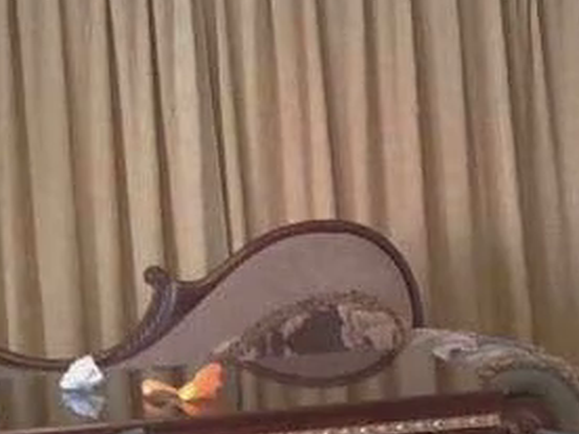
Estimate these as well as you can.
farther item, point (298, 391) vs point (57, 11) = point (57, 11)
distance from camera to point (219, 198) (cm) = 307
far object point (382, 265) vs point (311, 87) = point (311, 87)
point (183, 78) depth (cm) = 303
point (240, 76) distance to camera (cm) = 312
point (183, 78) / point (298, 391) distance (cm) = 218
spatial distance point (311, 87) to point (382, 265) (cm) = 90
